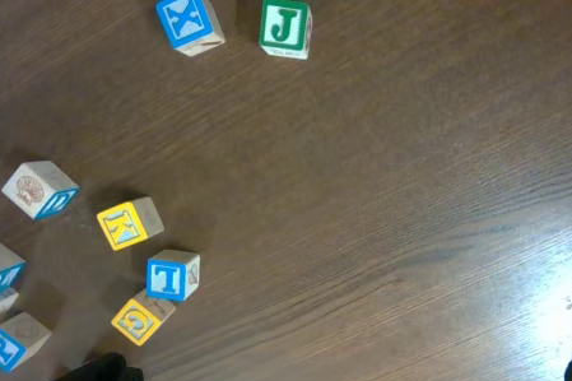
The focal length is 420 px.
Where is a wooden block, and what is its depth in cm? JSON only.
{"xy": [130, 223], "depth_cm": 30.6}
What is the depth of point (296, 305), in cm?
34.8
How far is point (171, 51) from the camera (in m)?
0.310
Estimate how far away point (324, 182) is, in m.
0.326
